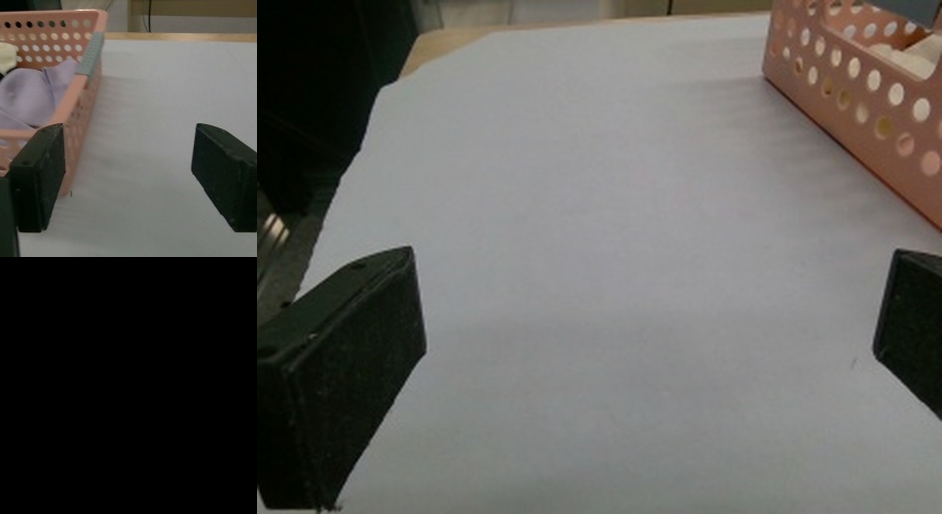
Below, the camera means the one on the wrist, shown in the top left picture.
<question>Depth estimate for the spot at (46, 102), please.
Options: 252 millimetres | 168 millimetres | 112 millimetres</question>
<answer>252 millimetres</answer>
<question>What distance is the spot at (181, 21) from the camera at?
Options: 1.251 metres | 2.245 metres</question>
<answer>2.245 metres</answer>
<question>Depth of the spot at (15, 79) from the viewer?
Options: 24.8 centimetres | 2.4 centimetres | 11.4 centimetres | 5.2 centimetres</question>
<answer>24.8 centimetres</answer>
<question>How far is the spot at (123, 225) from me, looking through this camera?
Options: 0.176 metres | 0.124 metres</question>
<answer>0.176 metres</answer>
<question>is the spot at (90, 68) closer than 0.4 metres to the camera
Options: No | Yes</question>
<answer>Yes</answer>
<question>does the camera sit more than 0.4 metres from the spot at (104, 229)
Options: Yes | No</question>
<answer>No</answer>
